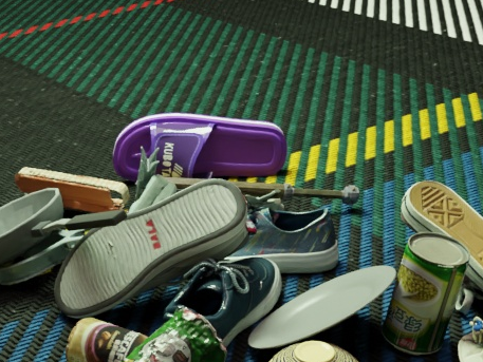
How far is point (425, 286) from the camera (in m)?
1.01
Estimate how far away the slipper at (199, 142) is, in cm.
146.6
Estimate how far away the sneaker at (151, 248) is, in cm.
117.1
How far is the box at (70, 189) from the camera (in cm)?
140.3
